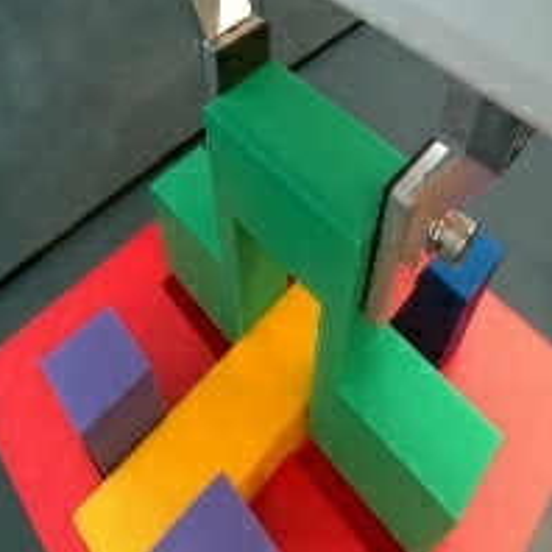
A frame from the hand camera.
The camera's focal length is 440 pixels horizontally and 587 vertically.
So which is further, the spot at pixel (154, 486) or the spot at pixel (386, 110)? Reply in plain English.
The spot at pixel (386, 110) is farther.
am i right that the spot at pixel (238, 182) is further from camera than the spot at pixel (246, 313)
no
What is the Euclidean distance between the spot at pixel (238, 182) and the spot at pixel (547, 266)? Reply in plain English.
Somewhere around 281 millimetres.
Compute the depth of the spot at pixel (547, 266) in camera coordinates. Reply in plain English.
Close to 325 millimetres.
Check if the spot at pixel (285, 216) is closer to camera than the spot at pixel (352, 503).
yes
How far apart are the spot at pixel (246, 313) and the spot at pixel (386, 110) in real space, point to point? Reply in plain English.
My estimate is 278 millimetres.
Please give distance of the spot at pixel (154, 486) from the spot at pixel (352, 503). Reply in plain English.
About 86 millimetres, straight-line.
